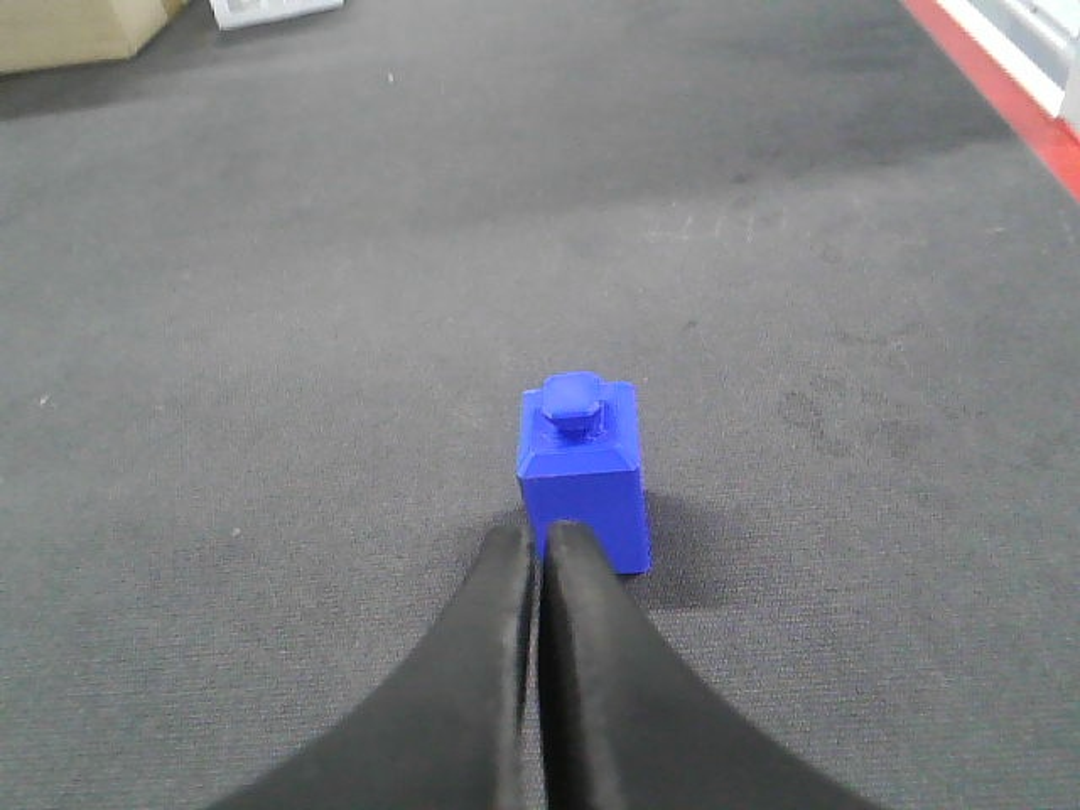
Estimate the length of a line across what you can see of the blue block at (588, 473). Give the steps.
Real span ≈ 4.4 cm
Edges: (519, 480), (640, 469)
Span in pixels = √((640 − 519)² + (480 − 469)²) = 121 px
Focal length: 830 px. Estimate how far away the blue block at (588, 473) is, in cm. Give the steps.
Depth = focal length × real span ÷ span in pixels = 830 × 4.4 ÷ 121 = 30.2 cm
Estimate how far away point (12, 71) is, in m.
0.902
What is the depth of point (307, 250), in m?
0.569
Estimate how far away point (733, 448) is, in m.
0.390
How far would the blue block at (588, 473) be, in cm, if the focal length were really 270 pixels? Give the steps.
Depth = focal length × real span ÷ span in pixels = 270 × 4.4 ÷ 121 = 9.8 cm
